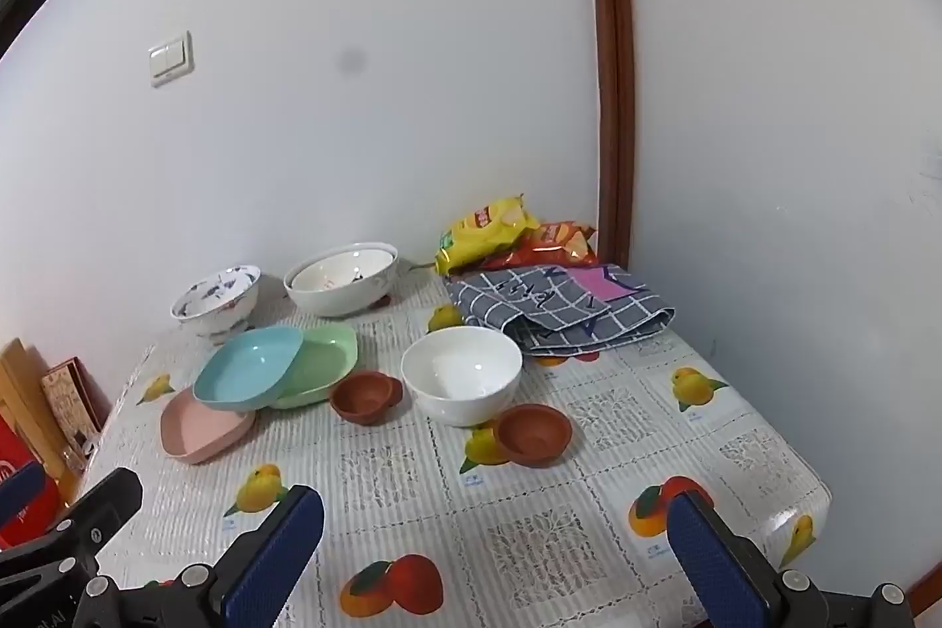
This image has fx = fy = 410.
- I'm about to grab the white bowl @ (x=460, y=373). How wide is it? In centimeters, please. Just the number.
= 11.7
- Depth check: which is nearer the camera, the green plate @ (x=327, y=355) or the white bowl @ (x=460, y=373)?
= white bowl
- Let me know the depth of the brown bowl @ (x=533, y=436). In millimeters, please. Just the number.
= 393
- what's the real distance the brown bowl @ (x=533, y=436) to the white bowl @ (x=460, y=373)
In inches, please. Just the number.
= 4.5
